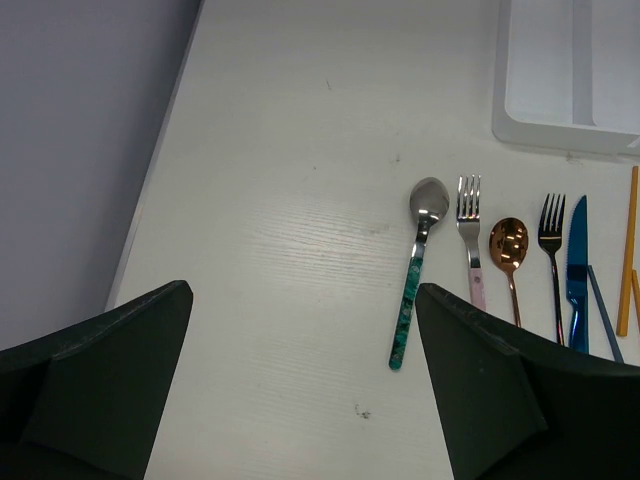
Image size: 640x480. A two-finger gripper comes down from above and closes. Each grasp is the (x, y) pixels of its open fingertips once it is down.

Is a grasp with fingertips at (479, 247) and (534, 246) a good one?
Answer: Yes

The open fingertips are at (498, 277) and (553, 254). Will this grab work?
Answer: No

